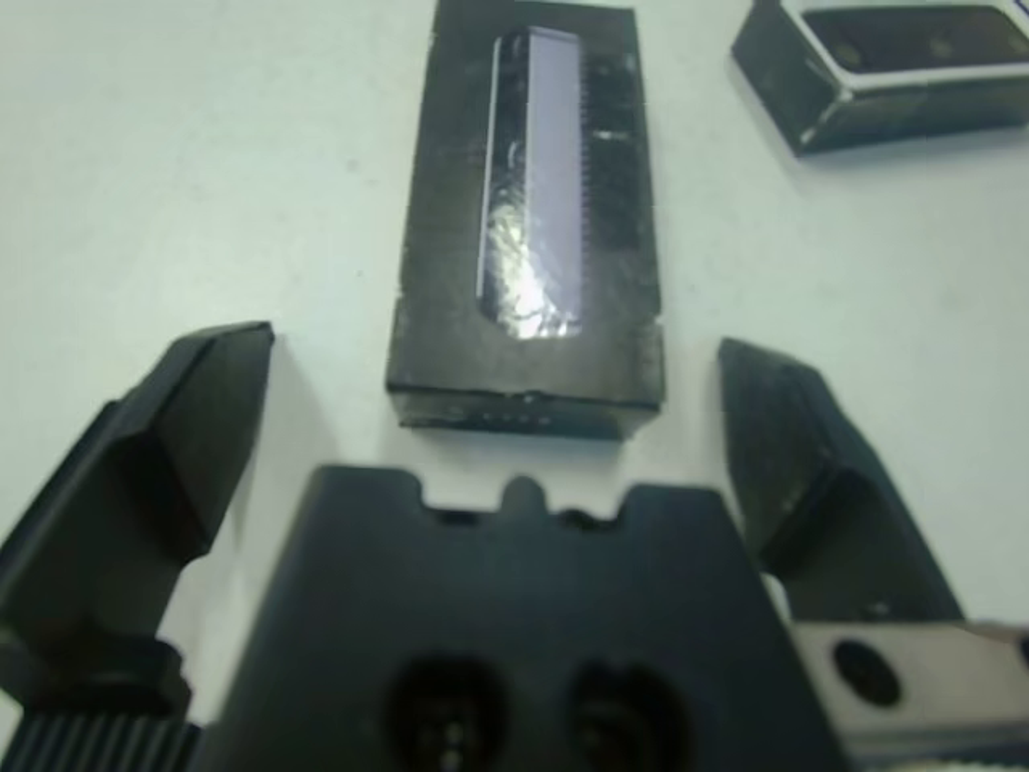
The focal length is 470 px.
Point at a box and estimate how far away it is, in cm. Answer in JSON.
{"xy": [526, 320], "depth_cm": 9.6}
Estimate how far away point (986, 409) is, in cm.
11.8
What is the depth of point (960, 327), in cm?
12.6
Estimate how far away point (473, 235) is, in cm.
10.2
